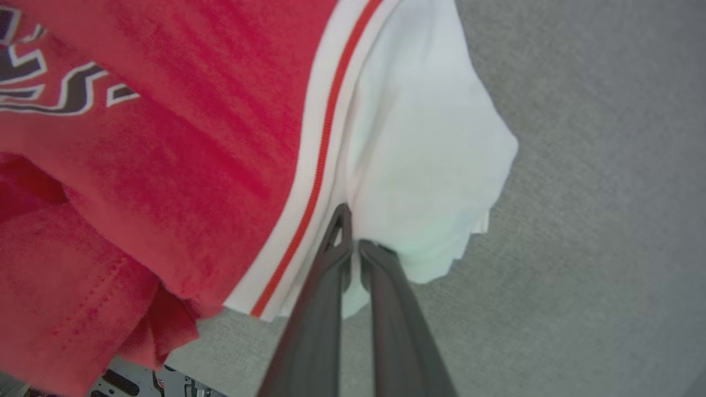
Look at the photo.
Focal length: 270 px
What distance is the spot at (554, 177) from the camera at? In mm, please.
129 mm
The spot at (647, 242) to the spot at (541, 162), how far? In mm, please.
85 mm
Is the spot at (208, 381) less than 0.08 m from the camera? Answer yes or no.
no
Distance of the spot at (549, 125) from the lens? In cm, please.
12.5 cm
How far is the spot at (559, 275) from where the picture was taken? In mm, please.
138 mm
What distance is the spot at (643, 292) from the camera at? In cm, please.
14.6 cm
